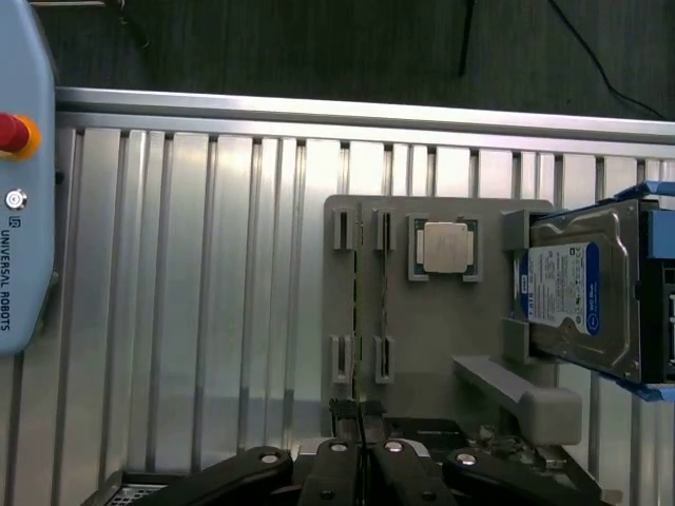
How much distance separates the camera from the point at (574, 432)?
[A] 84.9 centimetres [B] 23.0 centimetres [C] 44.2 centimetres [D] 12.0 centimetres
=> [B] 23.0 centimetres
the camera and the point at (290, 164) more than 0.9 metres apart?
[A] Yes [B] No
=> [B] No
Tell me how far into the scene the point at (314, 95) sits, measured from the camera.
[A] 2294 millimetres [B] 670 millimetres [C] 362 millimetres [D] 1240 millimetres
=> [D] 1240 millimetres
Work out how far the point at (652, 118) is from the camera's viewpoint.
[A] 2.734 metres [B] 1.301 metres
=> [B] 1.301 metres
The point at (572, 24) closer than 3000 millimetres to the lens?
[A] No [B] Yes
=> [B] Yes
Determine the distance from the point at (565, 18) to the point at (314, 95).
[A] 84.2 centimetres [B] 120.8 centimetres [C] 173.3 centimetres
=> [A] 84.2 centimetres
